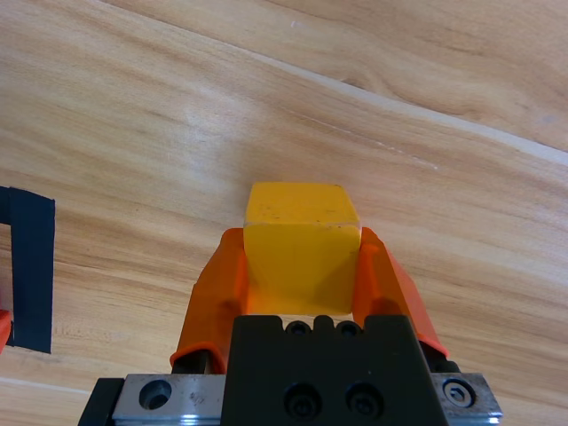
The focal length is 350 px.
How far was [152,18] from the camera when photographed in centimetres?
13.1

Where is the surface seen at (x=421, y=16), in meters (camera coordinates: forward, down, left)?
(0.132, -0.079, -0.053)

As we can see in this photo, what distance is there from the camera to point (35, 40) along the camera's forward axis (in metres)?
0.133

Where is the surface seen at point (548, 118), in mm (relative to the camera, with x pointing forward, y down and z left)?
(151, -45, -116)

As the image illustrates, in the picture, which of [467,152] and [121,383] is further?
[467,152]

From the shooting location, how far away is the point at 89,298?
0.187 m

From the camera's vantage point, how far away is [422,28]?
135mm

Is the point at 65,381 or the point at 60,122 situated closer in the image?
the point at 60,122

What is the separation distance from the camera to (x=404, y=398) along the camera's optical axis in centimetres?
6.5

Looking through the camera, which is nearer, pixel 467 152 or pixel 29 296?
pixel 467 152

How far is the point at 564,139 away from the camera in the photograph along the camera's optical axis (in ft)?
0.511

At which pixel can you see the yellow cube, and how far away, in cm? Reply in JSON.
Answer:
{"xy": [302, 240], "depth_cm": 12.1}

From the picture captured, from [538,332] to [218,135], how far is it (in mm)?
218

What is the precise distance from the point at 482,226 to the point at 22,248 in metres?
0.232

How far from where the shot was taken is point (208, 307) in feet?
0.324

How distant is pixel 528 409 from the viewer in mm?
240

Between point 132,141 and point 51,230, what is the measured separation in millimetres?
64

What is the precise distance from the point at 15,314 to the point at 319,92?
200mm

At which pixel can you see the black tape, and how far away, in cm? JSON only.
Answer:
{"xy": [31, 266], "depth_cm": 17.8}
